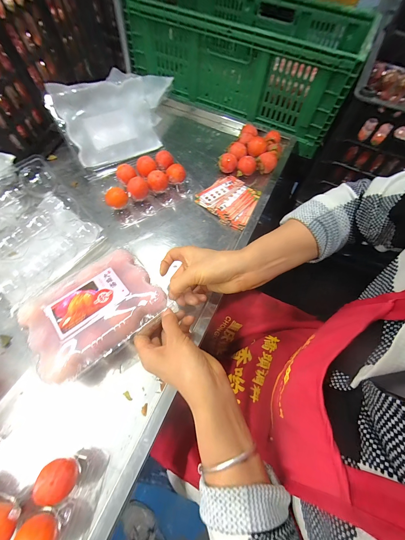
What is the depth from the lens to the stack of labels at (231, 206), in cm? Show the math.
Edges: (195, 195), (245, 226)
True span across the line of sight ≈ 12.9 cm
Apparent span = √((245 − 195)² + (226 − 195)²) = 59 px
Focal length ≈ 220 px
Depth = focal length × true span ÷ apparent span = 220 × 12.9 ÷ 59 = 48.1 cm
